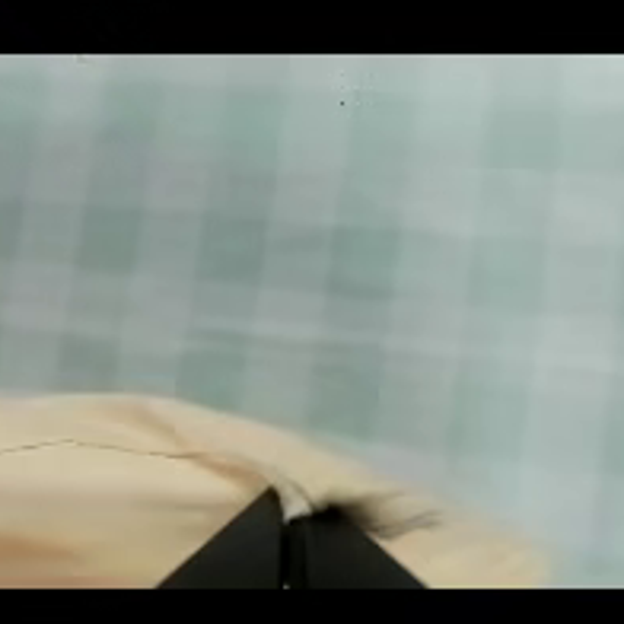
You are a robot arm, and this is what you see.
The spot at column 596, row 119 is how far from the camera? 44.1 cm
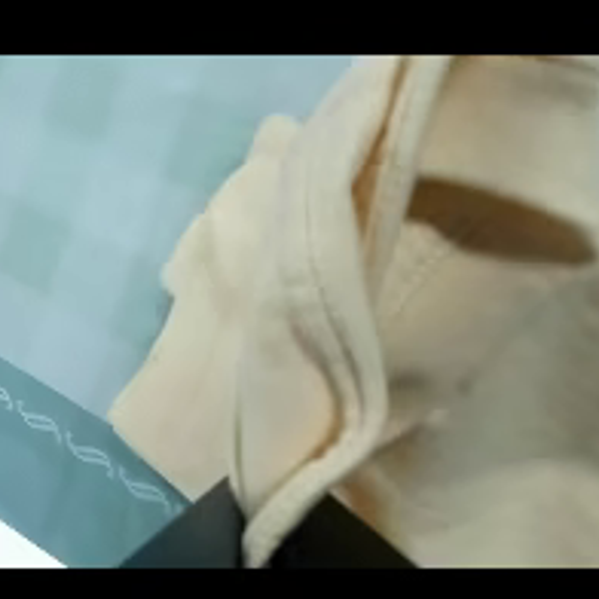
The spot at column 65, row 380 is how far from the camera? 36.2 cm
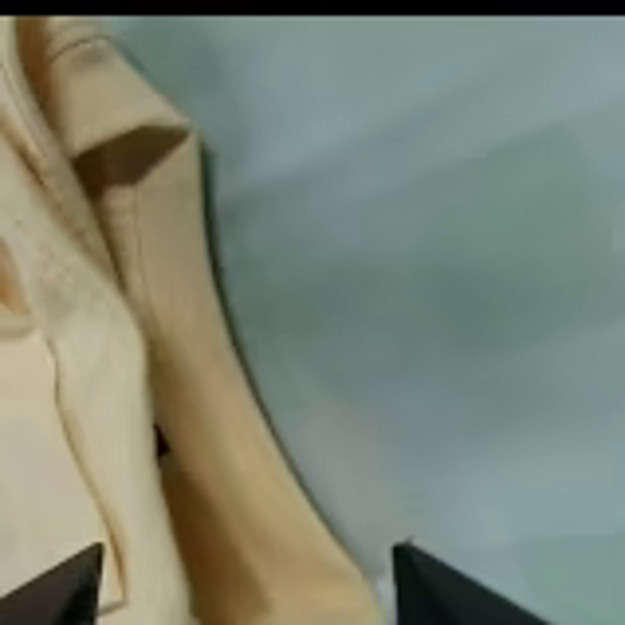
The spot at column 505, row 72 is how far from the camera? 19.7 cm
